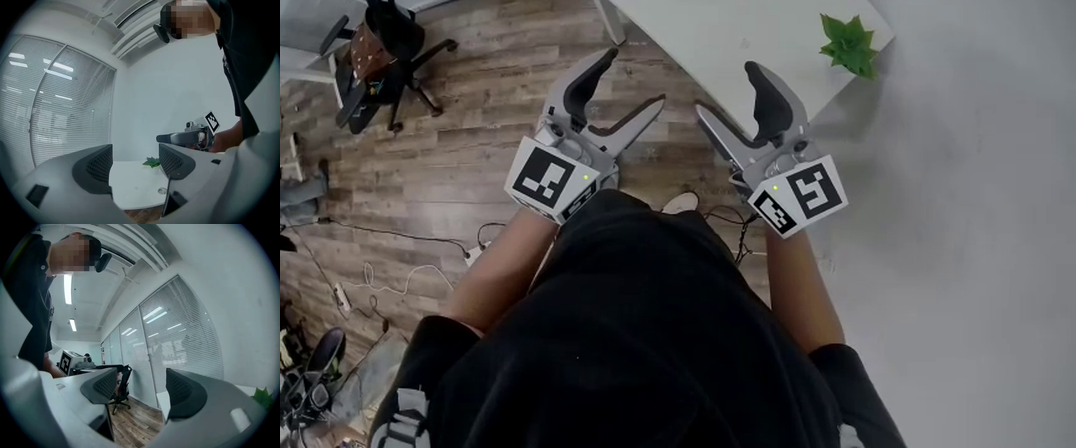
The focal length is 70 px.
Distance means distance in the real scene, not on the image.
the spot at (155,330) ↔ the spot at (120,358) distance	157 centimetres
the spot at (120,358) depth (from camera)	209 centimetres
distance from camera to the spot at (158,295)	119 centimetres
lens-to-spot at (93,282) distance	166 centimetres
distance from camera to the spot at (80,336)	382 centimetres
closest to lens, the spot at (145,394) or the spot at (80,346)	The spot at (145,394)
